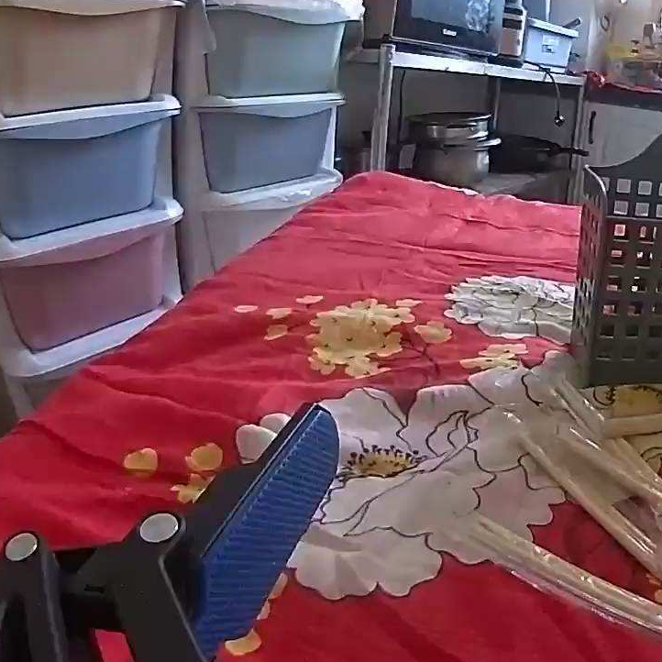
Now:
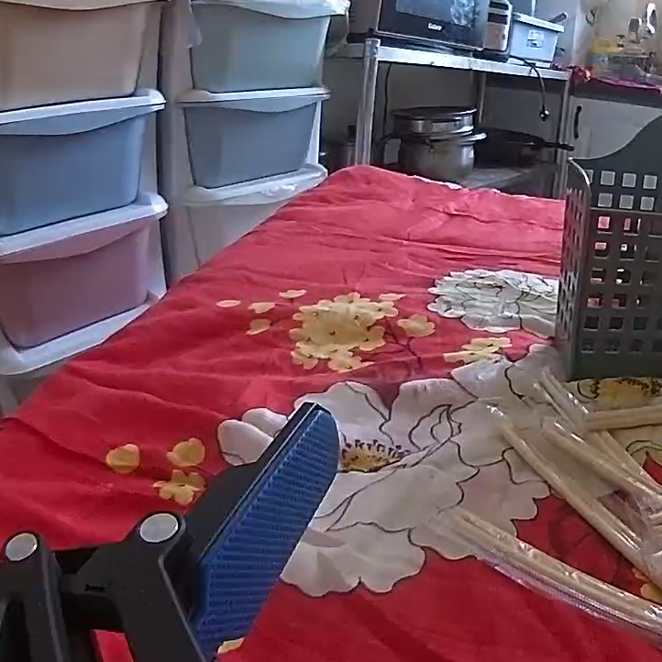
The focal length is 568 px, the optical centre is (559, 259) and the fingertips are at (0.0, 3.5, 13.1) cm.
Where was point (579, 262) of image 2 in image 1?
[595, 270]
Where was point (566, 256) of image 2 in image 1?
[582, 263]
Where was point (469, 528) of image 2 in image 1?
[486, 534]
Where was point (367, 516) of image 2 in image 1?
[385, 521]
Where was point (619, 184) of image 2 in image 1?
[635, 192]
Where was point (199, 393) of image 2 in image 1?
[216, 399]
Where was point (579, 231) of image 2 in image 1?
[596, 239]
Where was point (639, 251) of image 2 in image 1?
[655, 259]
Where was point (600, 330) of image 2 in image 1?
[616, 337]
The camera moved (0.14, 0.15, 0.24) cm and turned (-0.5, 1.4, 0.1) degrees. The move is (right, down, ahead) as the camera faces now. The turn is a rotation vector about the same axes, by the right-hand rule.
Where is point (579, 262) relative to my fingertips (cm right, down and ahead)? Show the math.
Match in image 1: (595, 270)
Lens distortion: small
With the camera's turn undone = (595, 270) rotated by (0.5, -1.4, -0.1) degrees = (581, 265)
Disparity in y = 265 - 262 = 3 px, too small to triangulate
Estimated depth: about 31.4 cm
Right of the camera = (x - centre x) * depth / focal length = (579 - 559) * 31.4 / 568 = 1.1 cm
Down from the camera = (y - centre y) * depth / focal length = (262 - 259) * 31.4 / 568 = 0.2 cm
From the fingertips = (right, down, depth) - fingertips = (1.1, 0.2, 31.4) - (0.0, 3.5, 13.1) = (1.1, -3.3, 18.3) cm
Would the fingertips close on that exact spot? no
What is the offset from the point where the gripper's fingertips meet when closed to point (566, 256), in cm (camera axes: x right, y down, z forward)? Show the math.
Match in image 1: (582, 263)
Lens distortion: small
With the camera's turn undone = (582, 263) rotated by (0.5, -1.4, -0.1) degrees = (568, 258)
Disparity in x = 568 - 566 = 2 px, too small to triangulate
Estimated depth: about 35.4 cm
Right of the camera = (x - centre x) * depth / focal length = (566 - 559) * 35.4 / 568 = 0.4 cm
Down from the camera = (y - centre y) * depth / focal length = (256 - 259) * 35.4 / 568 = -0.2 cm
From the fingertips = (right, down, depth) - fingertips = (0.4, -0.2, 35.4) - (0.0, 3.5, 13.1) = (0.4, -3.7, 22.3) cm
Would the fingertips close on that exact spot? no
